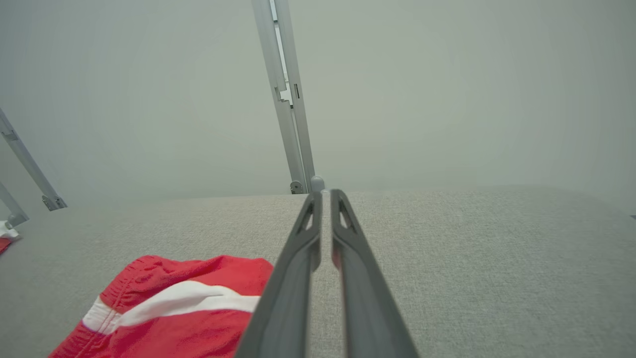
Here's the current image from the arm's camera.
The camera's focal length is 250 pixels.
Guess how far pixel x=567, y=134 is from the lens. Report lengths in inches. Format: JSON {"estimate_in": 21.9}
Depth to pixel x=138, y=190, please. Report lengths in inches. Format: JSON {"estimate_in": 32.9}
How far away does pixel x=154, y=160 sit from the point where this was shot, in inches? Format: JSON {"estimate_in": 30.2}
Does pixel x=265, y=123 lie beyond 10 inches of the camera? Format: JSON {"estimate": true}
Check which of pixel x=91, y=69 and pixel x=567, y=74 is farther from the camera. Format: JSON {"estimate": "pixel x=91, y=69"}
